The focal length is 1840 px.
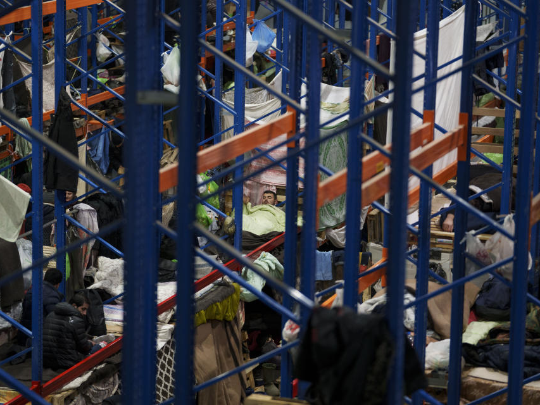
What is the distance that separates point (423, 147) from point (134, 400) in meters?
4.76

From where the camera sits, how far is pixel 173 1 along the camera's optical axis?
32.0 meters

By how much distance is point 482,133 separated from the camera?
21.8m

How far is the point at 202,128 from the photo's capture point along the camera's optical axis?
95.2 feet

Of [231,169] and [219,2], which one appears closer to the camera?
[231,169]

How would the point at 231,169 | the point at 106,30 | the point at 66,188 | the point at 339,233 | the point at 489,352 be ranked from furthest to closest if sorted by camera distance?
1. the point at 106,30
2. the point at 339,233
3. the point at 66,188
4. the point at 489,352
5. the point at 231,169

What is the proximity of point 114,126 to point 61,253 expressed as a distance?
1282cm

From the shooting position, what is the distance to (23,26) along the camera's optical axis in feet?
98.4

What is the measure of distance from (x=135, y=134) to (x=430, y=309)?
831 centimetres

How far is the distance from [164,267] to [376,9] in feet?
27.7

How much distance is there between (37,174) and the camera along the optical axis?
630 inches

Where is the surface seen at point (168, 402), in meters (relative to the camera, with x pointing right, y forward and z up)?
(-0.79, 14.40, -1.56)

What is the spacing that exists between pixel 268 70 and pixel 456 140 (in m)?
20.8

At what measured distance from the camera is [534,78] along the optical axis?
10276 millimetres

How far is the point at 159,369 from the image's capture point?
18.4 meters

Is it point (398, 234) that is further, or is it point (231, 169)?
point (231, 169)

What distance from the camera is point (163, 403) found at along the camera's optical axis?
47.4 ft

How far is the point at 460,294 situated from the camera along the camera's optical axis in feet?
39.8

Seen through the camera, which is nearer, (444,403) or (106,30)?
(444,403)

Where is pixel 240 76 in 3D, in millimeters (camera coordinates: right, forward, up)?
(-345, 21835, 1497)

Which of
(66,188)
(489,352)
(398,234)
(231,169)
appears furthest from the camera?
(66,188)

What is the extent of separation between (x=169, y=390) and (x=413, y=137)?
682 cm

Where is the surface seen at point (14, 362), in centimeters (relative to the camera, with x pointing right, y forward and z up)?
(-245, 1763, -153)
